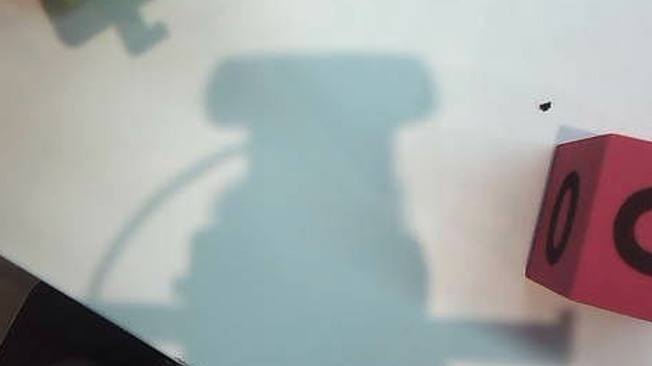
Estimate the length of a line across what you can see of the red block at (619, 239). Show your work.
Physical size ≈ 4.9 cm
Opposite edges: (604, 307), (643, 142)
Size in pixels = √((643 − 604)² + (307 − 142)²) = 170 px
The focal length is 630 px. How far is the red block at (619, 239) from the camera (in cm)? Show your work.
Depth = focal length × physical size / size in pixels = 630 × 4.9 / 170 = 18.2 cm
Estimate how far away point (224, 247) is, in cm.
25.1
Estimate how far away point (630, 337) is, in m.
0.226
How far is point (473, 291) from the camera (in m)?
0.235
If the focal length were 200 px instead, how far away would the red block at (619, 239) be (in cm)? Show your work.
Depth = focal length × physical size / size in pixels = 200 × 4.9 / 170 = 5.8 cm
